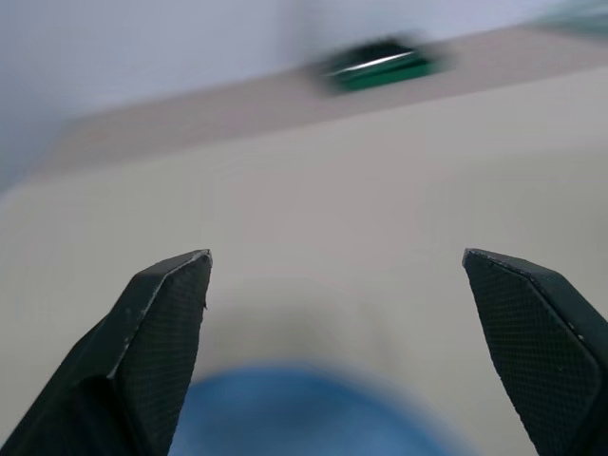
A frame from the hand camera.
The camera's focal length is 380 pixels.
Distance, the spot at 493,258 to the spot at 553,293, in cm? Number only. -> 2.0
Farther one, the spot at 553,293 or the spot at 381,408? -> spot at 381,408
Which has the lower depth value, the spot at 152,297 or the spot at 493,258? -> spot at 152,297
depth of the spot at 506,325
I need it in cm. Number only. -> 8.2
